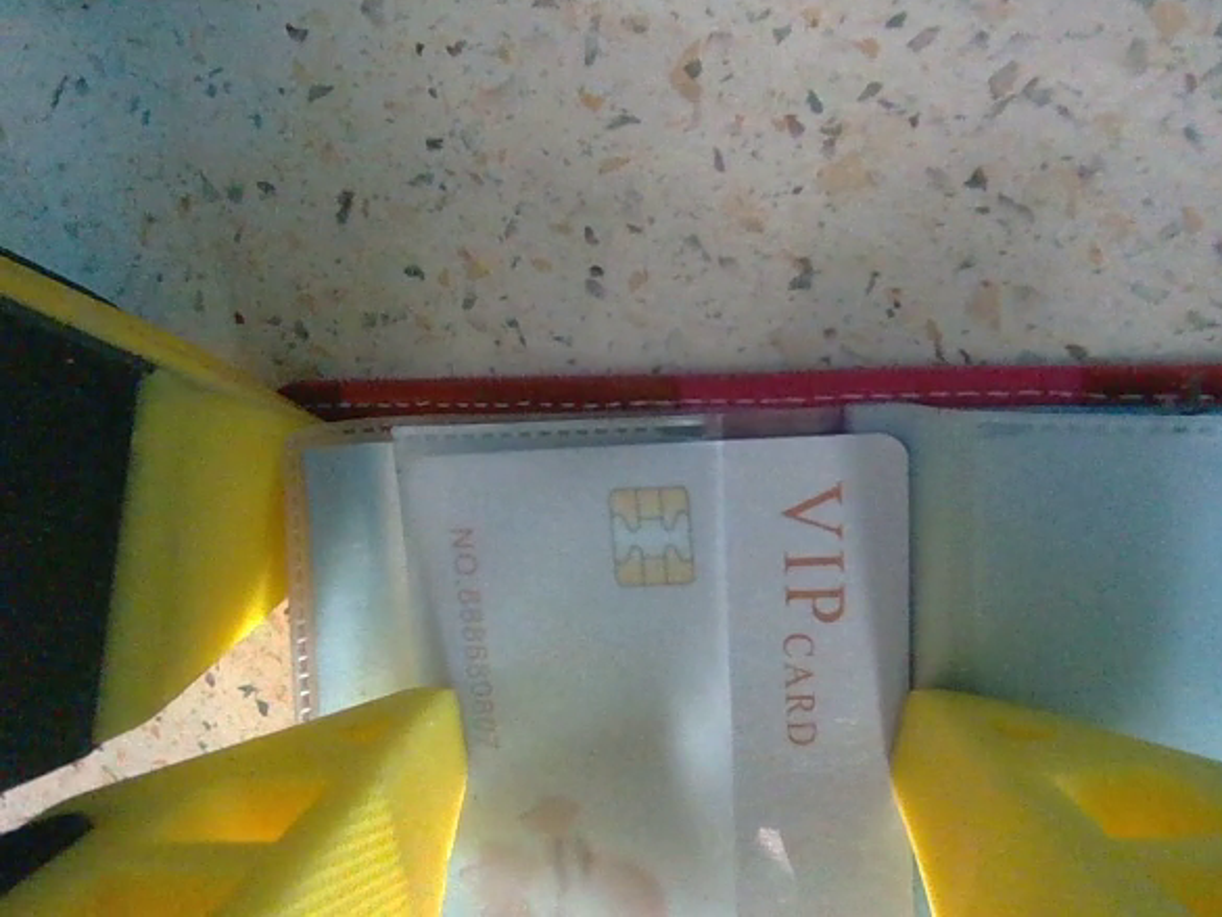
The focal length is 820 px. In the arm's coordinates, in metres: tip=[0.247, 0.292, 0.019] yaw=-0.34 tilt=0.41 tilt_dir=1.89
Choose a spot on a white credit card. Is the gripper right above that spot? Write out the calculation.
White credit card: pixel (675, 629)
Spot straight below the gripper: (683, 727)
Error right in the picture ≈ 0.000 m
Error up in the picture ≈ 0.014 m
Picture right, in the arm's axes = (cos(yaw), sin(yaw)) = (cos(-0.34), sin(-0.34)) = (0.943, -0.333)
Picture up, in the arm's axes = (-sin(yaw), cos(yaw)) = (0.333, 0.943)
Move = error right × picture right + error up × picture up = 0.000 × (0.943, -0.333) + 0.014 × (0.333, 0.943) = (0.005, 0.013) m
New position = tip + move = (0.247, 0.292) + (0.005, 0.013) = (0.252, 0.305) m
Distance to move = √(0.005² + 0.013²) = 0.014 m
Lined up (within 0.02 m)? 0.014 < 0.02, so yes
